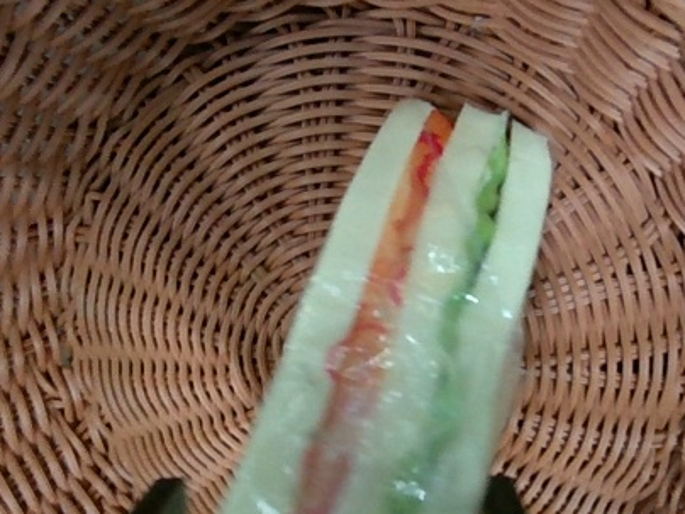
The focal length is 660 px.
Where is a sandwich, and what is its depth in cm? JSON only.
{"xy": [417, 335], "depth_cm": 15.1}
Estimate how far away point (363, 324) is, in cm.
15.2
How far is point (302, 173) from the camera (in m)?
0.21
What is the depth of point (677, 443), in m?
0.21
